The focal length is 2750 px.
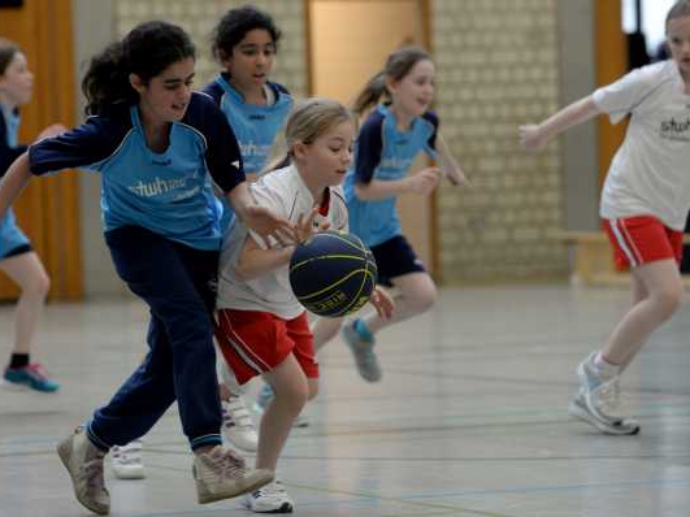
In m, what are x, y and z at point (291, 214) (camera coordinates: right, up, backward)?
(-0.15, 0.12, -7.86)

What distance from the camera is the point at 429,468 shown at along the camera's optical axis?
8907 mm

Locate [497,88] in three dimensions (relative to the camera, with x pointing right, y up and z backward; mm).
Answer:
(1463, 1632, -26530)

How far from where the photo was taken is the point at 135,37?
7.68 m

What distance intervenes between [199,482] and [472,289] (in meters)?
17.5

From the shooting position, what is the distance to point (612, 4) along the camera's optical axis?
26384 mm

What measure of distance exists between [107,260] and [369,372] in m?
12.4

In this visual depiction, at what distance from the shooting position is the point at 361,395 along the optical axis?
12605 mm

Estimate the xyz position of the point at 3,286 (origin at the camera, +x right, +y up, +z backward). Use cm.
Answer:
(-297, -24, -2388)

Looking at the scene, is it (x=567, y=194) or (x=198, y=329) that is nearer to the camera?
(x=198, y=329)

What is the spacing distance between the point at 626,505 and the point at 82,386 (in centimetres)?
616

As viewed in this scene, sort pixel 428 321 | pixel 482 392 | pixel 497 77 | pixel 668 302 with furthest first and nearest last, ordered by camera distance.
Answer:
pixel 497 77 > pixel 428 321 > pixel 482 392 > pixel 668 302

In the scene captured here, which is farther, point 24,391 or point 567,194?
point 567,194

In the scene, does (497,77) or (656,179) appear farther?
(497,77)

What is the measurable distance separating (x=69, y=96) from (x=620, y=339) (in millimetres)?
14020

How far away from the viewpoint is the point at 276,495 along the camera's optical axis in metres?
7.75

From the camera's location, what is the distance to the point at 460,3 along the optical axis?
1034 inches

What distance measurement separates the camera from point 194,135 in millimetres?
7747

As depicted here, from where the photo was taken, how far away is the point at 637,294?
11.0 meters

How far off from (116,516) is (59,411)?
421 centimetres

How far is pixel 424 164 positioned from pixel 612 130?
6.12ft

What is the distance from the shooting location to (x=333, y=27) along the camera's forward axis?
28.0 meters

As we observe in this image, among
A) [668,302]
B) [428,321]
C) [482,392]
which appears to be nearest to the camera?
[668,302]
